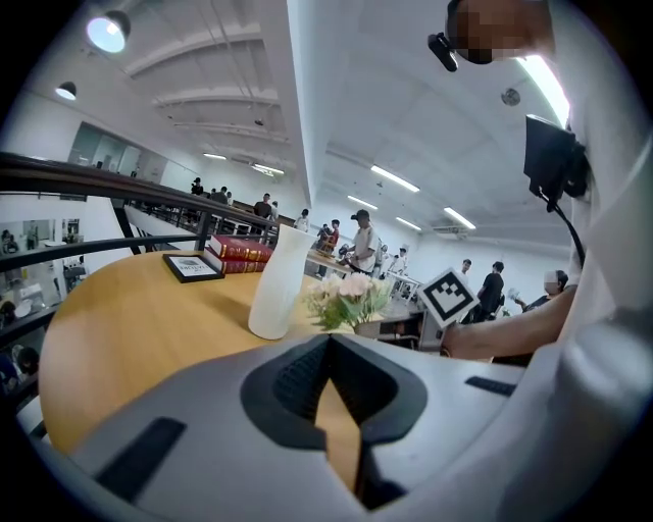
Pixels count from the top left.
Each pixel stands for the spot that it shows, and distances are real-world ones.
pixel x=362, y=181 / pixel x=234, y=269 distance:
5.0m
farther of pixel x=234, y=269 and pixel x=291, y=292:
pixel x=234, y=269
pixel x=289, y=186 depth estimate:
5.1m
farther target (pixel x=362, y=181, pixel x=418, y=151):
pixel x=362, y=181
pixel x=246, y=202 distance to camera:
4.9m
